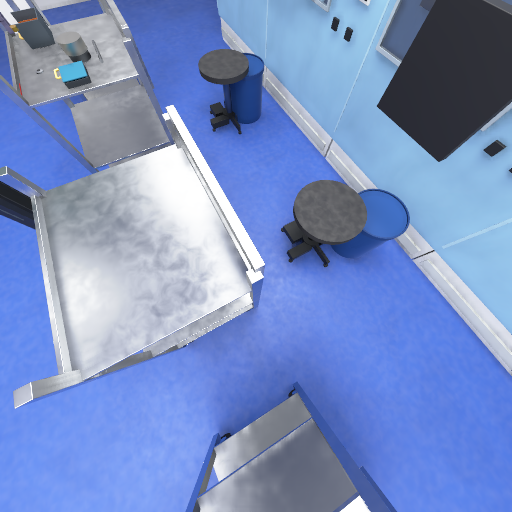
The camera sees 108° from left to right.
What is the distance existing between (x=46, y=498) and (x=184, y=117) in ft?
10.20

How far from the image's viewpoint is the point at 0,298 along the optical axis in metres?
1.41

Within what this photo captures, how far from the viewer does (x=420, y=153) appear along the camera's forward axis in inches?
44.91

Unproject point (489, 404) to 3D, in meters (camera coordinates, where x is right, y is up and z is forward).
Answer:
(1.505, -0.957, 1.204)

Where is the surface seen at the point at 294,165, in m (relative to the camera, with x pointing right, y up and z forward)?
(0.384, 0.903, 1.862)

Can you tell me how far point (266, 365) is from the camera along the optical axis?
50.07 inches

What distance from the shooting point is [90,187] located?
712 millimetres

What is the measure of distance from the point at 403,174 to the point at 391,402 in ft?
4.96

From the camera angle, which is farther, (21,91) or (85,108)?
(85,108)

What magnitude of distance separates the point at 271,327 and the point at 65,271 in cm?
114.5

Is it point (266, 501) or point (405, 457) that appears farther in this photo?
point (405, 457)

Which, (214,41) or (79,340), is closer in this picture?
(79,340)

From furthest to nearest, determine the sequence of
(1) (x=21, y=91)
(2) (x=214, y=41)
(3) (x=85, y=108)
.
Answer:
(2) (x=214, y=41)
(3) (x=85, y=108)
(1) (x=21, y=91)

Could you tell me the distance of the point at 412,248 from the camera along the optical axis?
1.46m

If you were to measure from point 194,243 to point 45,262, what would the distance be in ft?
1.51

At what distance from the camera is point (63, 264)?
609 mm

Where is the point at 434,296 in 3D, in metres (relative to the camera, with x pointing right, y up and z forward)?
(1.371, -0.311, 1.434)

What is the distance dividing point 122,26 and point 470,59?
4.329ft

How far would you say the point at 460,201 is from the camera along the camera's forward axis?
42.23 inches

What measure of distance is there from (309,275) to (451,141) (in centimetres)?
103.2

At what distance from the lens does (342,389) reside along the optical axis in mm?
1227

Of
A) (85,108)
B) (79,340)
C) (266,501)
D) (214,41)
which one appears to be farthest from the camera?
(214,41)

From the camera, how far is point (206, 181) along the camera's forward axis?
54.2cm
